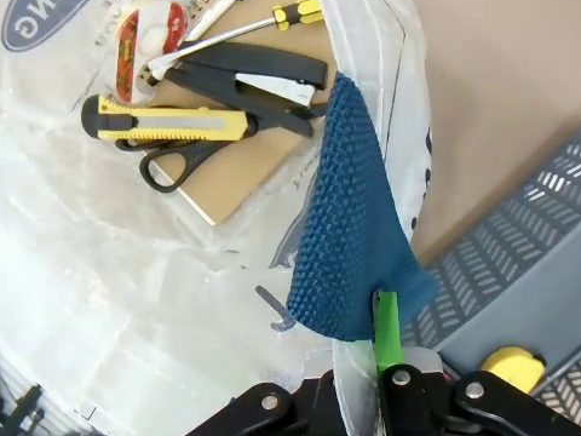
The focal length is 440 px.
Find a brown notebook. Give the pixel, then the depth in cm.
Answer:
(242, 173), 34.9 cm

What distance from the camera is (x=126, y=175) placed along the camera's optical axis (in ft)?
1.26

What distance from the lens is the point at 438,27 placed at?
315 millimetres

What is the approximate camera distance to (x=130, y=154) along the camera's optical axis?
37.4cm

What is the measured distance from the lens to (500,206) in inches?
13.35

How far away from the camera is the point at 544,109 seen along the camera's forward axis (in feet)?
1.06

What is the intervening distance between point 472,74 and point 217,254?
273 mm

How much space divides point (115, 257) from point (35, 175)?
0.398 feet

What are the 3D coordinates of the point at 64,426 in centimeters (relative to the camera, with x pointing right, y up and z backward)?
(-44.4, -39.6, -70.0)

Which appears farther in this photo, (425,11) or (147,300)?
(147,300)

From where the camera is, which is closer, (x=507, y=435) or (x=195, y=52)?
(x=507, y=435)

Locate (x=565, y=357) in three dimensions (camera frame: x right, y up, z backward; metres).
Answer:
(0.297, -0.153, -0.392)

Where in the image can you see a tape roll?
(139, 40)

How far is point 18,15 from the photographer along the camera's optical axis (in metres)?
0.22

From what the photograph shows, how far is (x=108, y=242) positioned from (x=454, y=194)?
0.33 m

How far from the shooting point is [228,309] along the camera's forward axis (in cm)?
41.3

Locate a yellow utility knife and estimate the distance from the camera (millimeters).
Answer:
[171,116], 318 millimeters

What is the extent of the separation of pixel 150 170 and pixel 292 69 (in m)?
0.14

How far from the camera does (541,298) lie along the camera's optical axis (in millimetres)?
374

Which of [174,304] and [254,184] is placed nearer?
[254,184]
